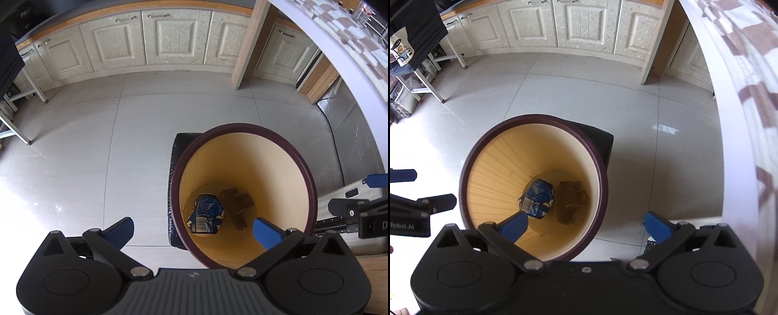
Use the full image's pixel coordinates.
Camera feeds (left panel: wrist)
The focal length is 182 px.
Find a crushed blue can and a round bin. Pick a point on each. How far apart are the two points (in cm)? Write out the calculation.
Crushed blue can: at (205, 214), depth ≈ 44.1 cm
Round bin: at (307, 174), depth ≈ 27.2 cm
Difference in the image plane ≈ 19.5 cm
Depth difference = 44.1 − 27.2 = 16.9 cm
Straight-line distance = √(difference in the image plane² + depth difference²) = √(19.5² + 16.9²) = 25.8 cm
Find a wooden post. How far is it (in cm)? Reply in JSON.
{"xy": [247, 48], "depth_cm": 71.6}
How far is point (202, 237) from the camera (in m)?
0.438
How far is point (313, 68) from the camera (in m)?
0.820
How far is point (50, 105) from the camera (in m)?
0.857
